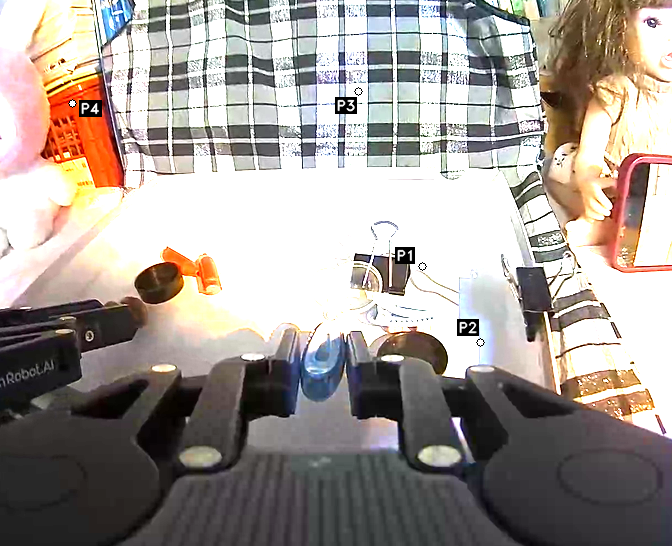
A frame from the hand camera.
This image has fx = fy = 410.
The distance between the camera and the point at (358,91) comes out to 312 mm.
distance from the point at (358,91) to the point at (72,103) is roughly 321 mm
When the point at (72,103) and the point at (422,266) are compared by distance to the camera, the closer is the point at (422,266).
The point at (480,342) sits 198 mm from the camera.
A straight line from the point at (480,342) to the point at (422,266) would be 70 mm long.
